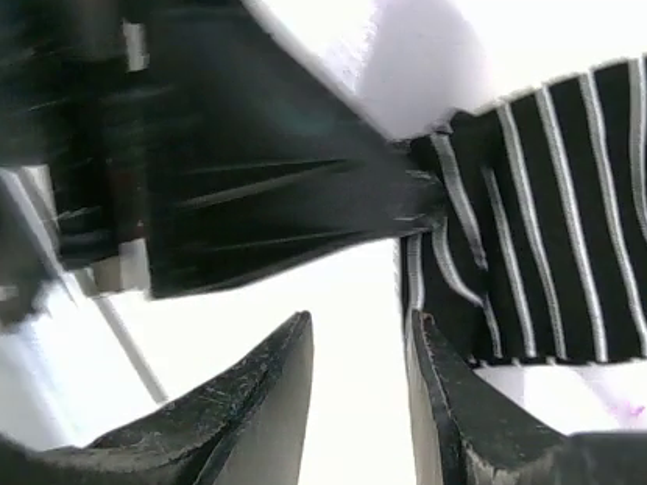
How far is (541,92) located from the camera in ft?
0.578

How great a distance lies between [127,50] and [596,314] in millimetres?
140

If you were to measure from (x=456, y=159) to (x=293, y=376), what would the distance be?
0.302 feet

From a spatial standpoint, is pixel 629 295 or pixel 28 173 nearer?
pixel 629 295

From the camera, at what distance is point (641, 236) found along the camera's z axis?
16.3 cm

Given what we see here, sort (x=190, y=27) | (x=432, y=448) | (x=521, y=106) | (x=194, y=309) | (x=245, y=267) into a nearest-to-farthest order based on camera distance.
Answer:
(x=432, y=448) < (x=190, y=27) < (x=245, y=267) < (x=521, y=106) < (x=194, y=309)

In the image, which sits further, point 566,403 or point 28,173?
point 28,173

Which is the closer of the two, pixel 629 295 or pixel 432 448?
pixel 432 448

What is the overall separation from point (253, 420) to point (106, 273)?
0.059 meters

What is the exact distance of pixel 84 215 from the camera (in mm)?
131

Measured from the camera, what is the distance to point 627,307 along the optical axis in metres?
0.167

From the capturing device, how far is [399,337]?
0.723ft

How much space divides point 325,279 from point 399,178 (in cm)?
8.3

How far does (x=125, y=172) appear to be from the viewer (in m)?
0.126

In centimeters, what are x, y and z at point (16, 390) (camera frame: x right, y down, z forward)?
(-19.5, 9.5, 40.6)

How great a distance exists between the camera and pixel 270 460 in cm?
10.2

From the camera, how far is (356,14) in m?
0.214

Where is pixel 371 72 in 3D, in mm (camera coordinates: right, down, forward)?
(17, -59, 213)

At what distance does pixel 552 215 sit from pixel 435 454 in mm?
110

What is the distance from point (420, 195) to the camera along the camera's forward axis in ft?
0.564

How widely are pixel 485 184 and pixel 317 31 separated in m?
0.088

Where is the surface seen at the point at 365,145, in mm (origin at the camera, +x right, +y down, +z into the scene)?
(11, -24, 155)

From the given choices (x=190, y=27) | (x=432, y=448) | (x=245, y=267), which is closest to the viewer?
(x=432, y=448)
